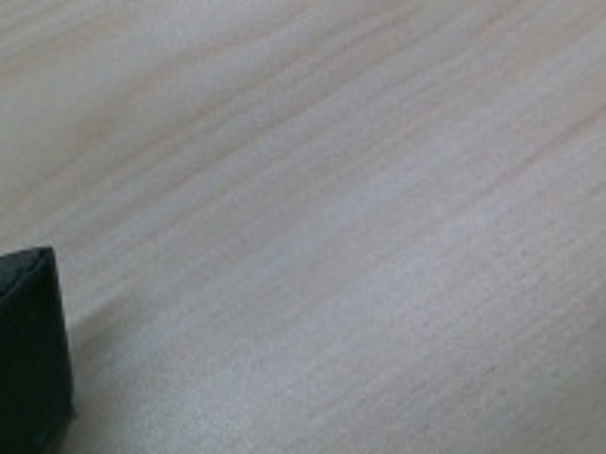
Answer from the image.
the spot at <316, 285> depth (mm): 108
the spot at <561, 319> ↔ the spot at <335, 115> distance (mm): 53
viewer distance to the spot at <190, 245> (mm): 112
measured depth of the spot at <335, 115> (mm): 123
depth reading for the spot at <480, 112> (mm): 122
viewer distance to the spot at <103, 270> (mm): 111
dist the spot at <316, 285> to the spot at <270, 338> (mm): 11
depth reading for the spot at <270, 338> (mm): 105
